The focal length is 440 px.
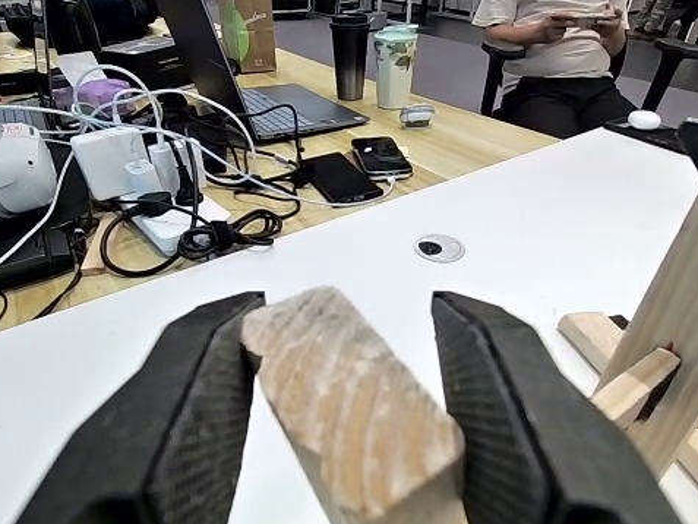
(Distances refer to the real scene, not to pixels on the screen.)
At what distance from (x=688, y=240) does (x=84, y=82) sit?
40.34 inches

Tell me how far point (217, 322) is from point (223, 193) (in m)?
0.599

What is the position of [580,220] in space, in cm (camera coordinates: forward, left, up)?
(57.8, -29.9, 5.3)

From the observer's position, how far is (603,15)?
1547 mm

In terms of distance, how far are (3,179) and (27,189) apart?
26 millimetres

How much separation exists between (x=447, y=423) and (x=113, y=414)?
0.167 ft

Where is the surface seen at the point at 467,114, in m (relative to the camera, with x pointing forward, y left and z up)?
(0.957, -0.250, 0.309)

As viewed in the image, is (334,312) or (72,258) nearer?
(334,312)

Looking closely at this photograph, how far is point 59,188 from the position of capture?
21.89 inches

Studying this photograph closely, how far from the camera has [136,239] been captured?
54.0 cm

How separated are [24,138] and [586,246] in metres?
0.663

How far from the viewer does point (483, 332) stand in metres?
0.073

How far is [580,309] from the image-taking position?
1.430ft

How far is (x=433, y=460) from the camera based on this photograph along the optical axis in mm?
68

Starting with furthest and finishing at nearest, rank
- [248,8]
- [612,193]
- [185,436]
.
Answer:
[248,8] → [612,193] → [185,436]

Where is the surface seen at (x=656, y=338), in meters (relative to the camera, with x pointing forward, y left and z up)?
(0.223, -0.156, -0.039)

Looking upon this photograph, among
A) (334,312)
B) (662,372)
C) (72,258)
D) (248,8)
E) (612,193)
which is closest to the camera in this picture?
(334,312)

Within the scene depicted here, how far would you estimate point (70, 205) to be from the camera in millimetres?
546

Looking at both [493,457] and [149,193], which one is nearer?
[493,457]

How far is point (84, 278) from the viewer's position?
1.575 ft

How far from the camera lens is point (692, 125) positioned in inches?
6.68

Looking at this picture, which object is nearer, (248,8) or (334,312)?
(334,312)

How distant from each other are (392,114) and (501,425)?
96.2cm
